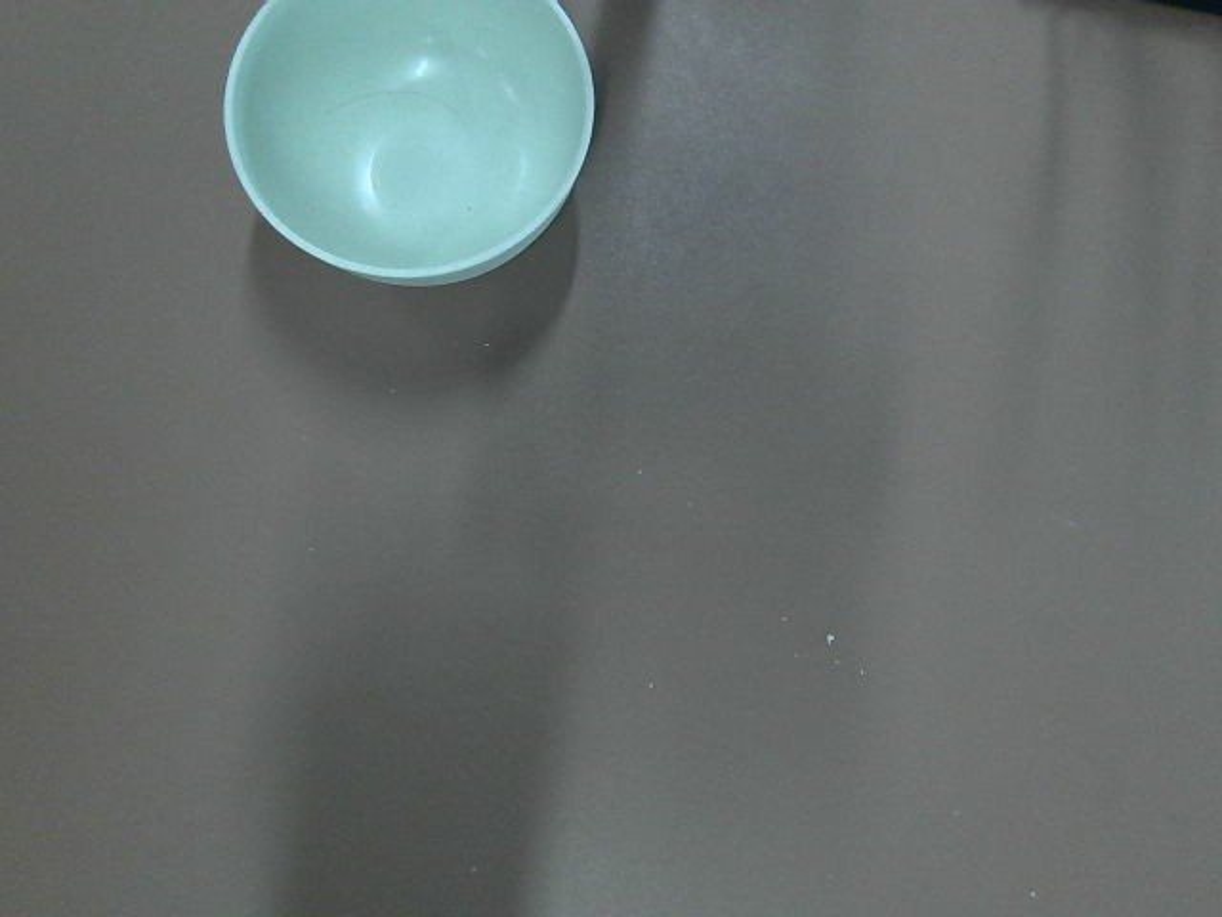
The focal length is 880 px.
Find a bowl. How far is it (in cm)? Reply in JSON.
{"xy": [409, 134], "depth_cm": 37.5}
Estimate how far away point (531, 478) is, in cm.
35.8
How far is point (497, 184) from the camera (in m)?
0.373
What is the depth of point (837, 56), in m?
0.391
